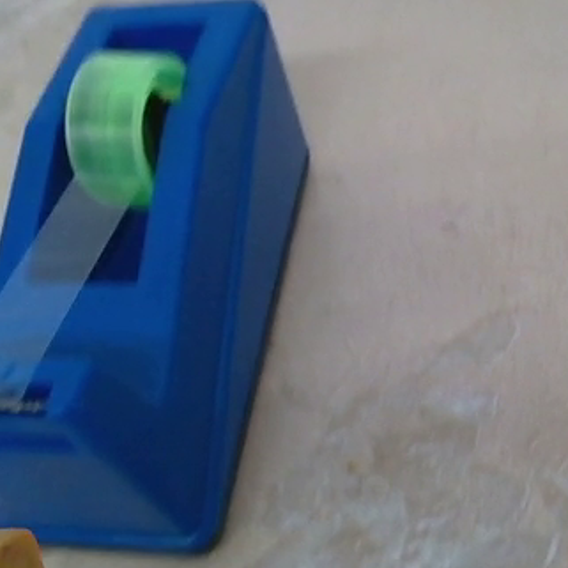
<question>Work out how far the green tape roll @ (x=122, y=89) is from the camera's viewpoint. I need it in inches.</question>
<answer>I'd say 6.7 inches.</answer>
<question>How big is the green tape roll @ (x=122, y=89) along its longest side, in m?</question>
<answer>It's about 0.040 meters long.</answer>
